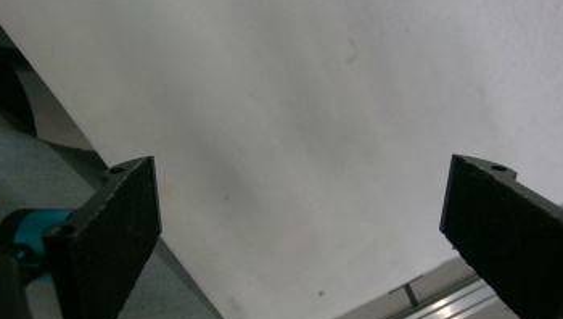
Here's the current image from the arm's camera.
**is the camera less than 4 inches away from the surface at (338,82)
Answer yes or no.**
no

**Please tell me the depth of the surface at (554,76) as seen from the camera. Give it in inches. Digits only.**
6.0

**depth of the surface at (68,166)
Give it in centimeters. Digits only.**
16.8

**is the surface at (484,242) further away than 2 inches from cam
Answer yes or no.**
yes

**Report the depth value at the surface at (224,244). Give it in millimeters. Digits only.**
148

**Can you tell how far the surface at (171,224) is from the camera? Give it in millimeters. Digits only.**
142

